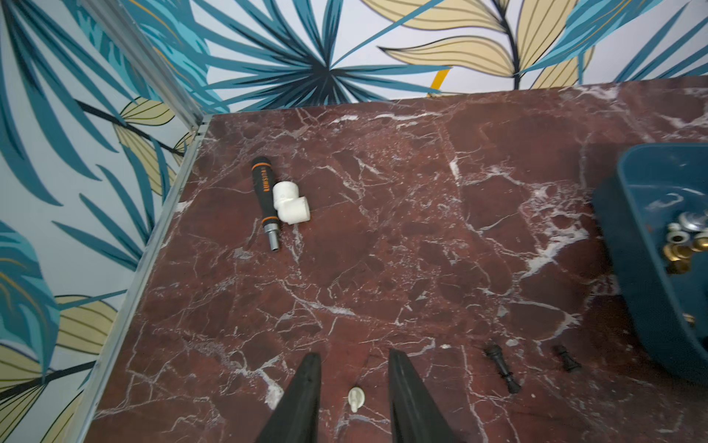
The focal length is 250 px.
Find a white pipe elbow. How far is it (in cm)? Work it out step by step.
Position in the image: (291, 203)
Edges: (285, 180), (295, 223)
Span in the image = sqrt((295 - 285)^2 + (223 - 180)^2) = 44 px
True span: about 6.3 cm
Distance = focal length * true span / span in the image = 250 * 6.3 / 44 = 35.8 cm
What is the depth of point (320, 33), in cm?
40.8
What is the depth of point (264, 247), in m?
0.37
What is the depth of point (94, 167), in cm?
37.4
